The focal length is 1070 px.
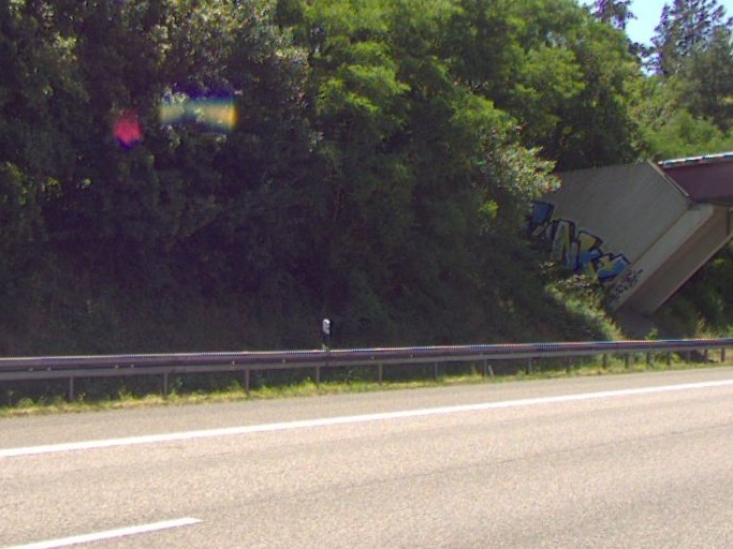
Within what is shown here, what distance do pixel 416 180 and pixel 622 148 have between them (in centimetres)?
1927

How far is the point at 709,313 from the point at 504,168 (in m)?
16.2

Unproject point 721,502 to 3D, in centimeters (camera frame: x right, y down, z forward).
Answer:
(264, 170, 893)

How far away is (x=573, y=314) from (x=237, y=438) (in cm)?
2725

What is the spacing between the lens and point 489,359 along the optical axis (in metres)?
25.7

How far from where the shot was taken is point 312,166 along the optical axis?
1011 inches

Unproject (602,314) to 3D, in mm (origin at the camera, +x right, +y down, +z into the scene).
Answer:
(7748, 1360, 38872)

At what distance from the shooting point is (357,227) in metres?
29.6

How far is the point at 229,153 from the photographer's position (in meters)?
25.9

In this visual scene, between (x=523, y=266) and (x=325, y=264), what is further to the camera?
(x=523, y=266)

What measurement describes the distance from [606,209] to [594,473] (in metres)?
32.1

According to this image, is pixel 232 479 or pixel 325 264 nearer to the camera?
pixel 232 479

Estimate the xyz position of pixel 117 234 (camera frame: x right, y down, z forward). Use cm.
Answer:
(-564, -92, 2387)

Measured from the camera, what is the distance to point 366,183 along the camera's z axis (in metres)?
28.9

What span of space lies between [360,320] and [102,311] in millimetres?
7429

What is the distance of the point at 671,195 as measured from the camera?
1588 inches

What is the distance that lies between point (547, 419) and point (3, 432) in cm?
733

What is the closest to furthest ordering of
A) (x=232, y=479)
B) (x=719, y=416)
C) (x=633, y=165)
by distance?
1. (x=232, y=479)
2. (x=719, y=416)
3. (x=633, y=165)

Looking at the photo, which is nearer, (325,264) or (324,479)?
(324,479)

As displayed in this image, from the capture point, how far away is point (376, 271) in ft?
101

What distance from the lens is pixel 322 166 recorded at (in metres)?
27.5

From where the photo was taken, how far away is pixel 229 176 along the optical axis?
25237 mm

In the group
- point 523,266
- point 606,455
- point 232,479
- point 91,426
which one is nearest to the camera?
point 232,479
